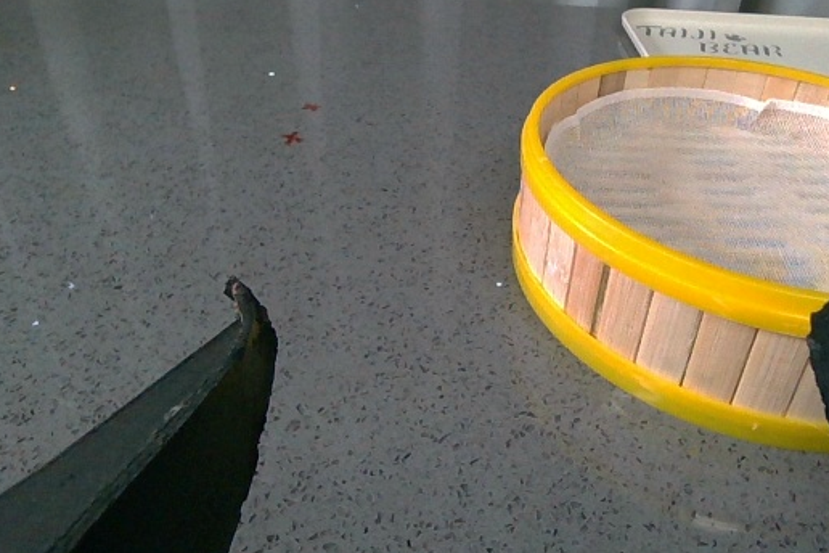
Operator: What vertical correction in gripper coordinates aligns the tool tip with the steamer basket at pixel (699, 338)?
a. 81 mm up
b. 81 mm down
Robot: b
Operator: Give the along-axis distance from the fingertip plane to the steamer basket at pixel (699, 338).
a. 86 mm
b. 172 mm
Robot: a
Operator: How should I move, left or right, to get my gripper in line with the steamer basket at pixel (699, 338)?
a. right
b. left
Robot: a
